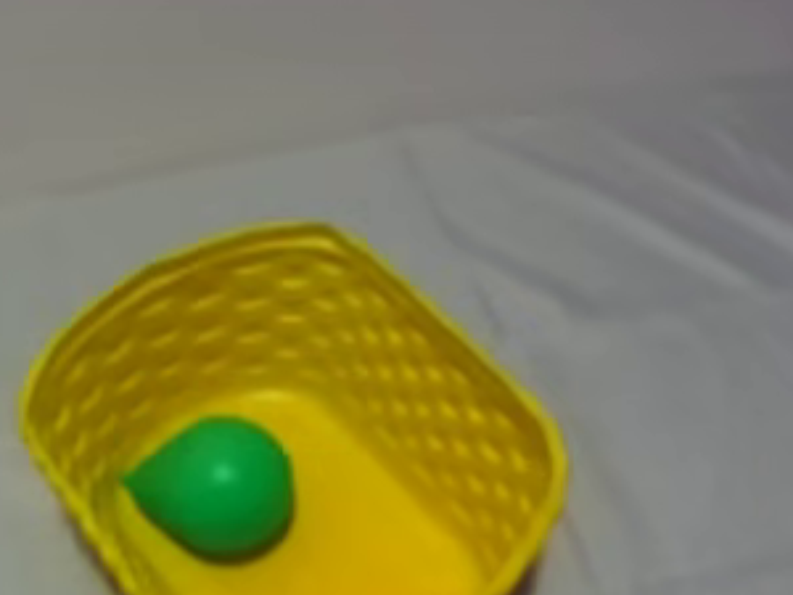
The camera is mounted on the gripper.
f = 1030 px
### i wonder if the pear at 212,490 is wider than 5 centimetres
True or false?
true

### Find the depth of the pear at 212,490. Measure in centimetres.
~47 centimetres

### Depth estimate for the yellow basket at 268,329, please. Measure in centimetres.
~51 centimetres

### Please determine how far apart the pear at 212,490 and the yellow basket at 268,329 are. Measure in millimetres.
~94 millimetres

